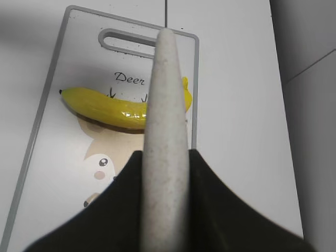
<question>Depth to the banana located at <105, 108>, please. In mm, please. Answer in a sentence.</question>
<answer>The banana located at <105, 108> appears at a camera distance of 339 mm.</answer>
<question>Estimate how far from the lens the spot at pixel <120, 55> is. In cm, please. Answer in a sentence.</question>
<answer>The distance between the lens and the spot at pixel <120, 55> is 41.2 cm.</answer>
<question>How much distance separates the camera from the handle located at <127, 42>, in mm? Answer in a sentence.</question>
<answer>From the viewpoint of this photo, the handle located at <127, 42> is 426 mm away.</answer>
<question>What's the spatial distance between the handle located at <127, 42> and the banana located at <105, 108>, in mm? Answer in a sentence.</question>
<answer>Going straight from the handle located at <127, 42> to the banana located at <105, 108> covers 142 mm.</answer>
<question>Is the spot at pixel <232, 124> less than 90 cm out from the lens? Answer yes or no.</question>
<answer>Yes</answer>
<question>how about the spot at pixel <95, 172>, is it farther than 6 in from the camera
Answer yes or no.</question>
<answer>Yes</answer>
